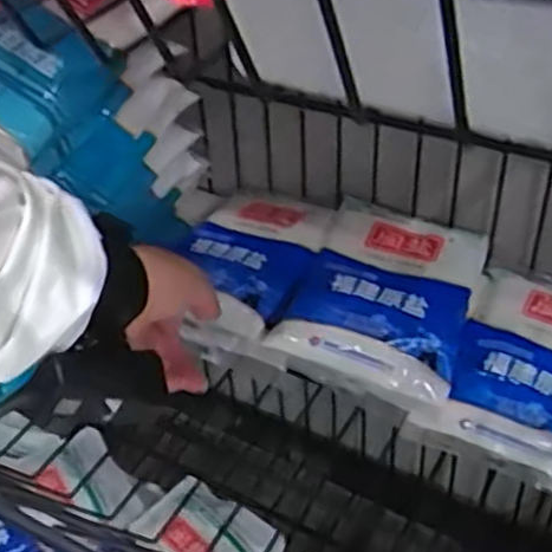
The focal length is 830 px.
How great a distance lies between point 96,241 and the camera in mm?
383

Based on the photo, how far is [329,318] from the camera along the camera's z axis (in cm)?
54.1

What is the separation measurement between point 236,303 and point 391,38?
37.5 centimetres

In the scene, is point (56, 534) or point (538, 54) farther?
point (56, 534)

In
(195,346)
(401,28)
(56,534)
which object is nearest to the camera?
(401,28)

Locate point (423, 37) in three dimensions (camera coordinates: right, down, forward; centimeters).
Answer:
(3.3, -5.4, 18.8)

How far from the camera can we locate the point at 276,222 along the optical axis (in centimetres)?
62.5

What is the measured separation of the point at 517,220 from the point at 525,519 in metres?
0.317

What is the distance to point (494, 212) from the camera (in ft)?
1.945

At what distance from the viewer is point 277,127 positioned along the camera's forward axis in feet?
2.109

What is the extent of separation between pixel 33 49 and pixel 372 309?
0.871 ft

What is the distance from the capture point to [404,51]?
198mm

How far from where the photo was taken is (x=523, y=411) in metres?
0.503

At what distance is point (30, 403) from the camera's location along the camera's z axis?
1.217 feet

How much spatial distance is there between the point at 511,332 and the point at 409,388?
3.13 inches

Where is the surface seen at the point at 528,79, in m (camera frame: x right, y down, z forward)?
(0.061, -0.048, 0.205)

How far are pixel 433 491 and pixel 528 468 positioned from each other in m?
0.322

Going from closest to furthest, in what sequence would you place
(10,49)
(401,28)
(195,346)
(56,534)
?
(401,28) < (56,534) < (10,49) < (195,346)

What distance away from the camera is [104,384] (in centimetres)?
38.5

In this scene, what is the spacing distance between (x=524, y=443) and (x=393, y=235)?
0.174 metres

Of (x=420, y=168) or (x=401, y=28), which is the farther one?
(x=420, y=168)

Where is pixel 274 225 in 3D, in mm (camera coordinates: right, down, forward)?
(-1, -38, 622)
